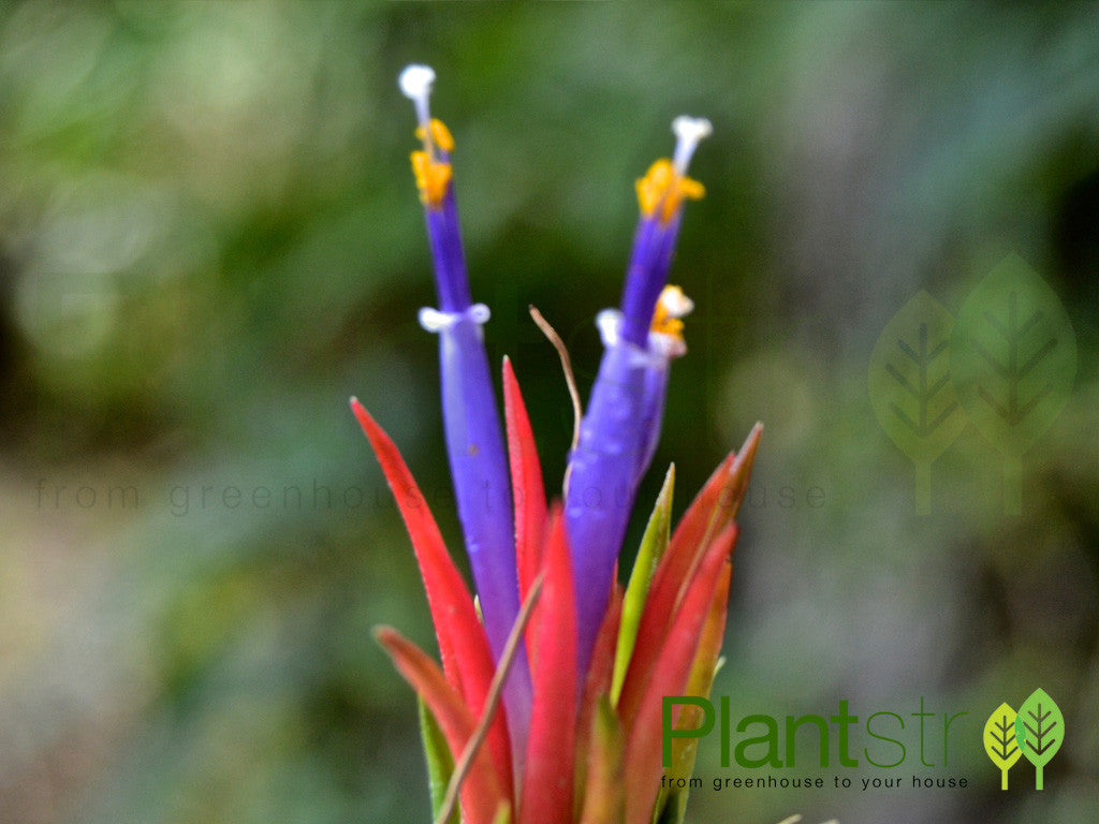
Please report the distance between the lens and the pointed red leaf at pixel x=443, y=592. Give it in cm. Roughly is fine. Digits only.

9

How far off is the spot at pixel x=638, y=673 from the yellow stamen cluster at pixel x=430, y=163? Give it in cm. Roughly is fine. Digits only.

4

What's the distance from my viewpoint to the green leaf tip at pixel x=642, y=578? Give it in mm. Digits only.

92

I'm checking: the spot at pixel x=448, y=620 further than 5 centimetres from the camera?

yes

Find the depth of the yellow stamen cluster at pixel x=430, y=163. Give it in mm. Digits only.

88

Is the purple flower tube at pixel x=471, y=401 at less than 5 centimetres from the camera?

no

